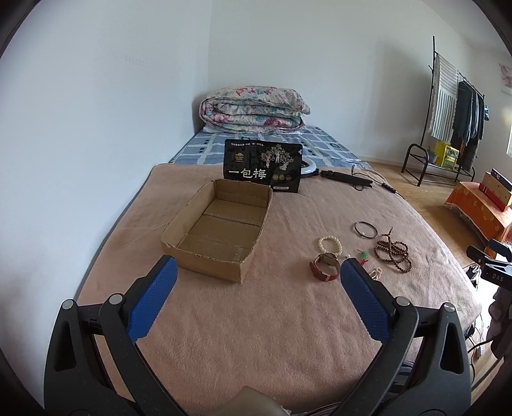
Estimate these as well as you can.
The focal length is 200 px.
### Hmm, which would you say is smaller in real life, the red watch or the cardboard box @ column 212, row 237?
red watch

### Direction check: does moving the cardboard box @ column 212, row 237 to the red watch mean going left or right in the image?
right

